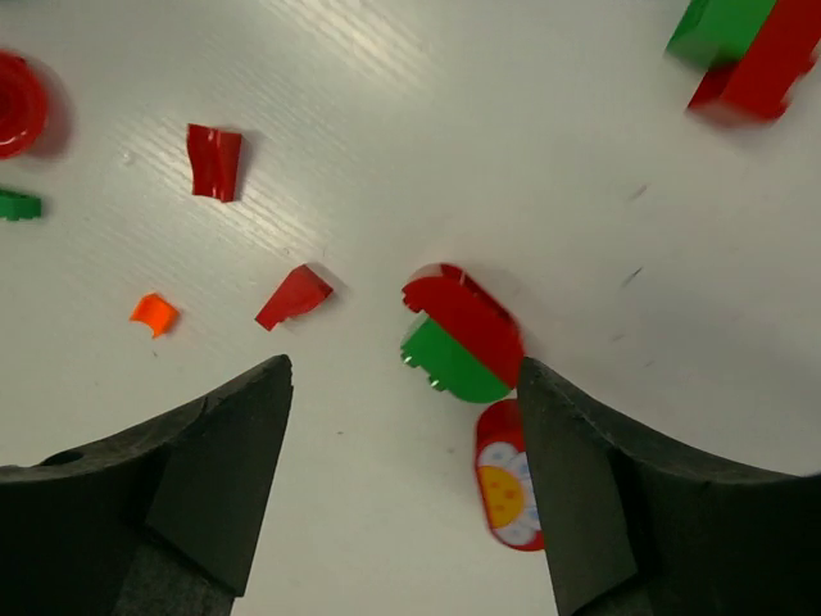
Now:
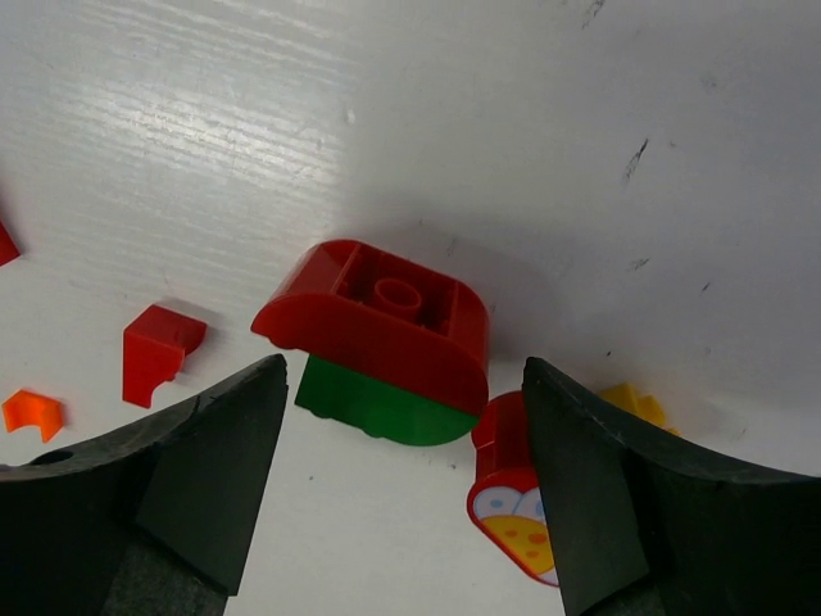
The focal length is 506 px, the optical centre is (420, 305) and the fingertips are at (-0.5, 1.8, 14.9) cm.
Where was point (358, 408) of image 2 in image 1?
[439, 364]
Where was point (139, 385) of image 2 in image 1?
[274, 312]
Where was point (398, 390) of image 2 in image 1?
[471, 357]
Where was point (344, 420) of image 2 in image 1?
[427, 369]
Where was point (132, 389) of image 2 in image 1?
[267, 314]
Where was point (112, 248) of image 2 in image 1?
[299, 220]
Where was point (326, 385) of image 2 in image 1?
[428, 341]
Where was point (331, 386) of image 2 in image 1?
[430, 343]
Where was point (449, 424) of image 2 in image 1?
[492, 389]
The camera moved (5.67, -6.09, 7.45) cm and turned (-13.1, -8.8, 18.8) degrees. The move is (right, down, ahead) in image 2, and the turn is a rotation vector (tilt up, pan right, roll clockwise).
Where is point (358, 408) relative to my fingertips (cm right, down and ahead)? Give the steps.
Match in image 1: (439, 364)
Lens distortion: small
With the camera's turn undone = (439, 364) rotated by (13.1, 8.8, -18.8) degrees = (516, 227)
Parallax in y = 227 - 408 = -181 px
Pixels from centre = 227 - 305 = -78 px
Depth = (focal length * move down - pixels from centre * move ahead) / parallax = (506 * (-6.09) - (-78) * 7.45) / (-181) = (-3081.54 - (-581.1)) / (-181) = -2500.44 / (-181) = 13.8 cm
Right of the camera = (x - centre x) * depth / focal length = (358 - 420) * 13.8 / 506 = -1.7 cm
Down from the camera = (y - centre y) * depth / focal length = (408 - 305) * 13.8 / 506 = 2.8 cm
From the fingertips = (right, down, depth) - fingertips = (-1.7, 2.8, 13.8) - (-0.5, 1.8, 14.9) = (-1.2, 1.0, -1.1) cm
Is that point where the fingertips would close? yes
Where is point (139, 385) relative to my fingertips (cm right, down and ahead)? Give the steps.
Match in image 1: (274, 312)
Lens distortion: small
With the camera's turn undone = (274, 312) rotated by (13.1, 8.8, -18.8) degrees = (344, 232)
Parallax in x = 344 - 139 = 205 px
Pixels from centre = 344 - 420 = -76 px
Depth = (focal length * move right - pixels from centre * move ahead) / parallax = (506 * 5.67 - (-76) * 7.45) / 205 = (2869.02 - (-566.2)) / 205 = 3435.22 / 205 = 16.8 cm
Right of the camera: about -9.5 cm
Down from the camera: about 2.7 cm
From the fingertips = (right, down, depth) - fingertips = (-9.5, 2.7, 16.8) - (-0.5, 1.8, 14.9) = (-9.0, 0.9, 1.9) cm
Is that point where the fingertips would close? no
